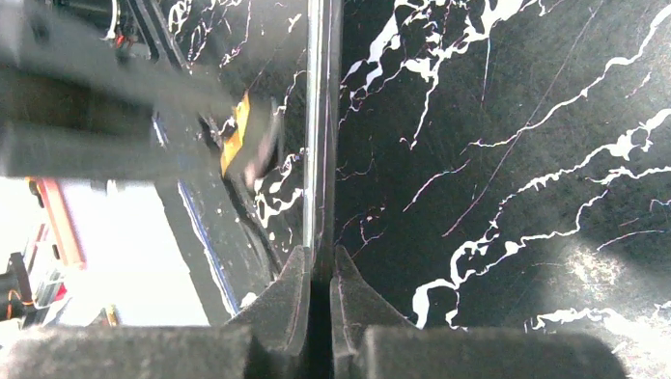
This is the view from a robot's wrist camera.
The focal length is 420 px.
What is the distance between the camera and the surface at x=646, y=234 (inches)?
7.1 in

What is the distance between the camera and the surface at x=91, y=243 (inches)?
26.3 in

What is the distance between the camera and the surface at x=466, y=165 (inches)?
9.1 in

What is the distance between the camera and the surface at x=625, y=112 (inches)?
7.1 in

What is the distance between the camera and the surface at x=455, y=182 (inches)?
9.3 in

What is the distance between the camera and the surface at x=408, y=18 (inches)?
9.6 in

